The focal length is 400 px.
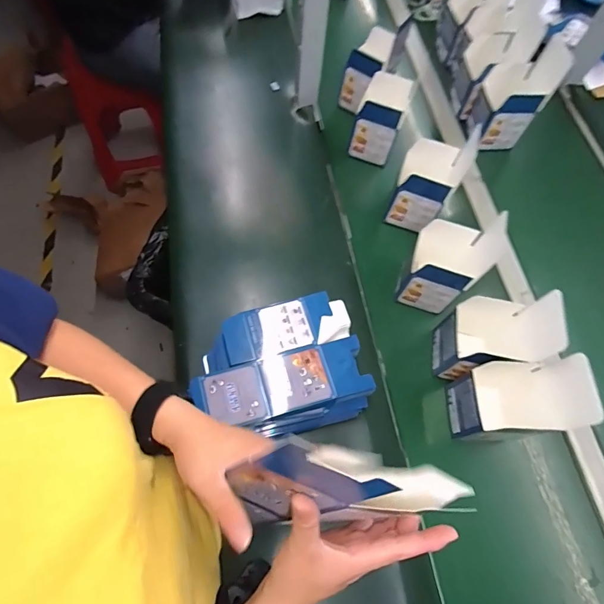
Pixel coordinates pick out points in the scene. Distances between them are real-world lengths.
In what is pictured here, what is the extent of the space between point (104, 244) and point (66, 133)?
60.9 centimetres

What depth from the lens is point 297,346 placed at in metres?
0.561

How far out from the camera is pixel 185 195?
734 millimetres

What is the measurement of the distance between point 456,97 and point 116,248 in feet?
3.589

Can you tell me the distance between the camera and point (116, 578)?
206 millimetres

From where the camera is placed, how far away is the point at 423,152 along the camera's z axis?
25.52 inches

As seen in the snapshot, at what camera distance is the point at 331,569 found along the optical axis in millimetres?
291

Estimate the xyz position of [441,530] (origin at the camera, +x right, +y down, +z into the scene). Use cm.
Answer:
(10.5, 17.4, 30.0)

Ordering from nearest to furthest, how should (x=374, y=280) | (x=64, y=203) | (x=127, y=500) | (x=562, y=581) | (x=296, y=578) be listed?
(x=127, y=500) → (x=296, y=578) → (x=562, y=581) → (x=374, y=280) → (x=64, y=203)

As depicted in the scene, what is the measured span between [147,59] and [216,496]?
1.270 metres

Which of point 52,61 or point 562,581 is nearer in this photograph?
point 562,581

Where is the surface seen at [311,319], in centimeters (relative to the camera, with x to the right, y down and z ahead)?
(1.3, 2.6, 57.8)

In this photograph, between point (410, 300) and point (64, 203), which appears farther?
point (64, 203)

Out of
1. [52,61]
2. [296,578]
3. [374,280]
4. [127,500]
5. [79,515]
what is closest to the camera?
[79,515]

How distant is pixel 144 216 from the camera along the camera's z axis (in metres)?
1.346

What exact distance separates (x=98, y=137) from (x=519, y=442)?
177.2cm

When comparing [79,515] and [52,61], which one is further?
[52,61]

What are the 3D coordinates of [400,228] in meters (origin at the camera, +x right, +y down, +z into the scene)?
(0.176, -0.130, 0.729)

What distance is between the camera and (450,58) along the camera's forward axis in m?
0.878

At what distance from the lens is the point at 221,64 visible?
90.3 cm

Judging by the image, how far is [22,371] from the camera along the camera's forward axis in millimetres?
222

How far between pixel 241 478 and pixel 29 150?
1991mm

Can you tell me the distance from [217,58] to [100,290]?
85.2 cm
